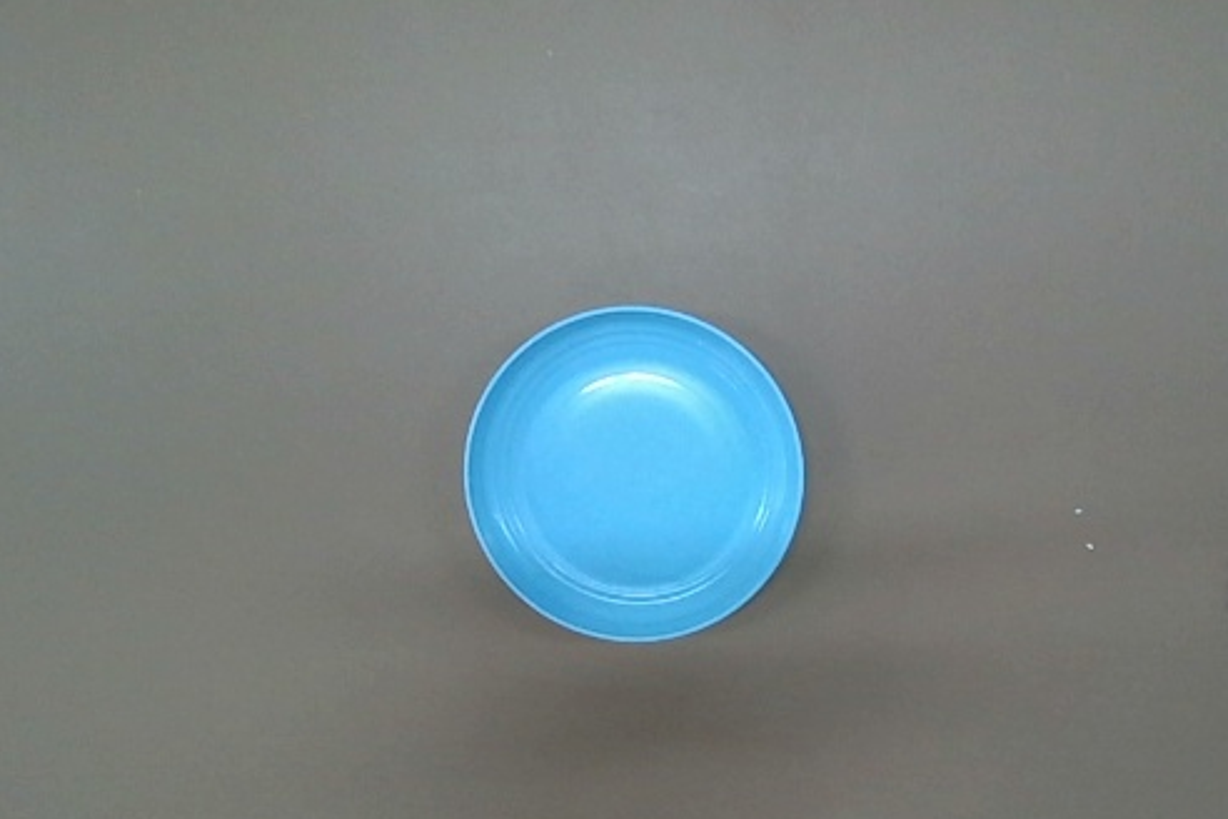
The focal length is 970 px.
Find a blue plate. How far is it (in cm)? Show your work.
Pixel: (632, 455)
Edge pixels: (465, 474), (802, 474)
Size in pixels = 802 − 465 = 337 px
True size ≈ 19.7 cm
Distance = focal length × true size ÷ size in pixels = 970 × 19.7 ÷ 337 = 56.7 cm
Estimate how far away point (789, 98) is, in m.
0.55
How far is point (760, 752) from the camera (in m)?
0.62
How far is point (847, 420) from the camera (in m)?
0.58
